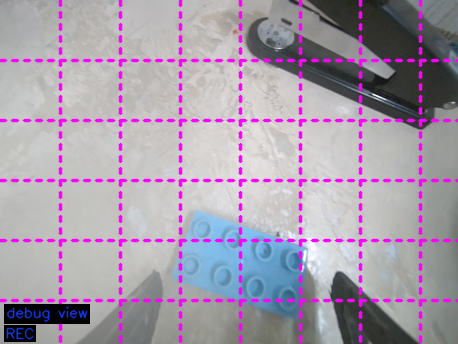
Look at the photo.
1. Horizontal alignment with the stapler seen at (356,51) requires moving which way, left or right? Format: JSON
{"value": "right"}
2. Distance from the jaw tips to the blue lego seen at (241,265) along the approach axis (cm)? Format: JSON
{"value_cm": 0.6}
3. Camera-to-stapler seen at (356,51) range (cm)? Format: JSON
{"value_cm": 13.0}
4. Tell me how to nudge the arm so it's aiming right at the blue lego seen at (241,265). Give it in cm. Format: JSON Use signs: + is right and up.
{"right_cm": -0.2, "up_cm": 0.3}
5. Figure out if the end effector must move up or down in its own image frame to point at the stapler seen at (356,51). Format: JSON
{"value": "up"}
